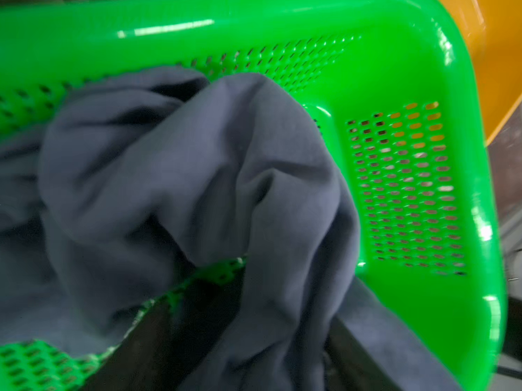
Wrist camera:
Which way, and how far, should the hand shift sideways to be centered on the basket at x=360, y=45? Roughly is fine. right: 0.08 m
Looking at the wrist feed, should the fingers be moved up or down to point at the basket at x=360, y=45? up
Does the TCP fall short of the basket at x=360, y=45 after 0.2 m along its heading? (yes/no) no
